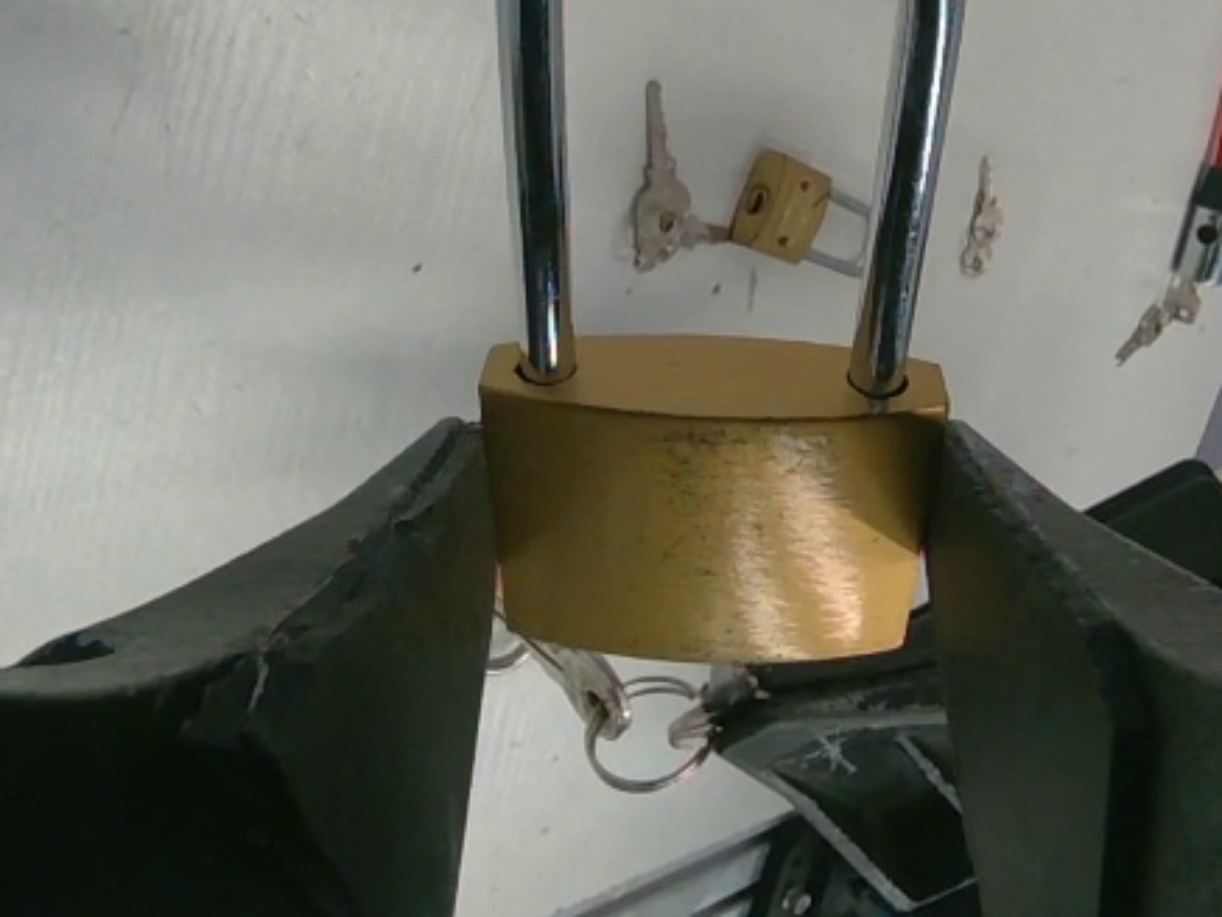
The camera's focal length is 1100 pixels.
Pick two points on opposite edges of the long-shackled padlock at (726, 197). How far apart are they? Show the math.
True span ≈ 4.4 cm
Opposite edges: (512, 189), (928, 206)
Span in the image = √((928 - 512)² + (206 - 189)²) = 416 px
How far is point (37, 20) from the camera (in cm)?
18.7
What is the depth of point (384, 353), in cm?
25.9
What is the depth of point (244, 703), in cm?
6.5
